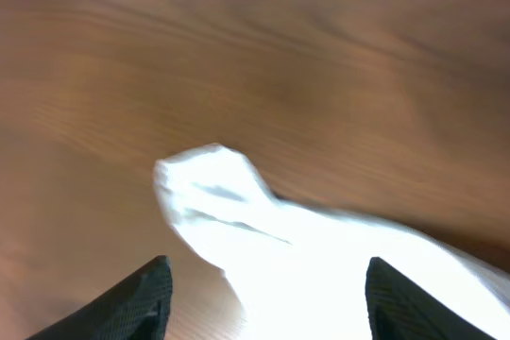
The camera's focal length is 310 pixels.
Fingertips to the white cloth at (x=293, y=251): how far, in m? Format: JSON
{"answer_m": 0.240}
